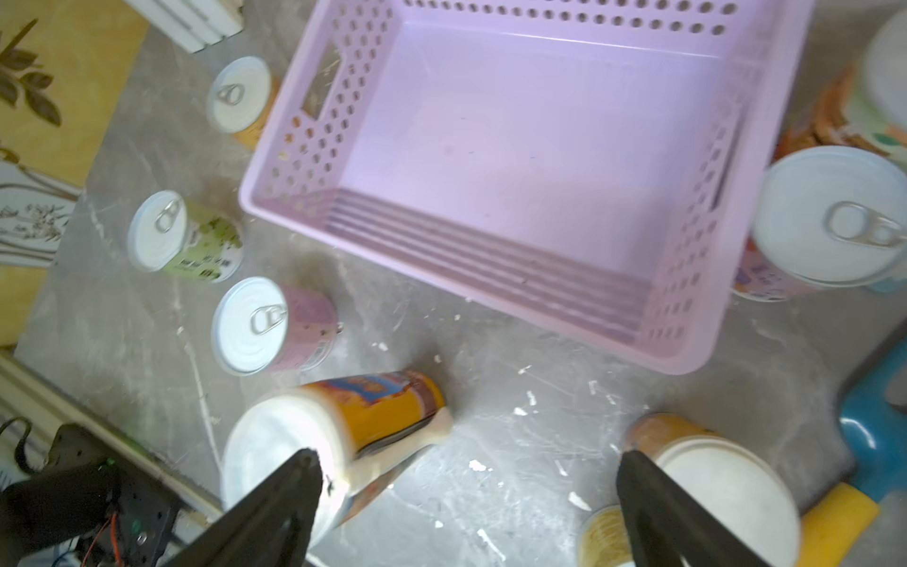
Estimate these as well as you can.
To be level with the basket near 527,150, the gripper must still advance 25 centimetres.
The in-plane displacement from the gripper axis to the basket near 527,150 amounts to 6 centimetres right and 6 centimetres up.
